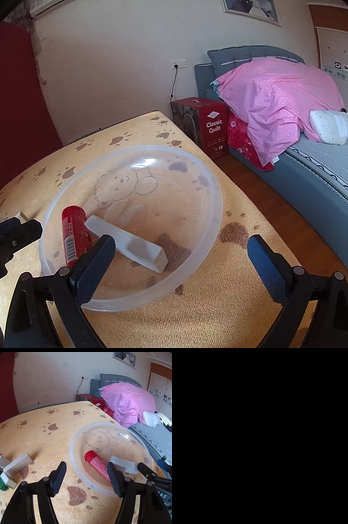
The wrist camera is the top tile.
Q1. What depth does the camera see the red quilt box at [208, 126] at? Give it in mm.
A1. 1282 mm.

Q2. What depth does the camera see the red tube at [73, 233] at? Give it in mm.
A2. 150 mm.

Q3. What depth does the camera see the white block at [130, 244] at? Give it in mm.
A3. 125 mm.

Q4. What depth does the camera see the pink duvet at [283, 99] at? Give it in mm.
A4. 755 mm.

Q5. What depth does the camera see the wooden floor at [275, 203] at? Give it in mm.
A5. 944 mm.

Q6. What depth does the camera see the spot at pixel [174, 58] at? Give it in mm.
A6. 1393 mm.

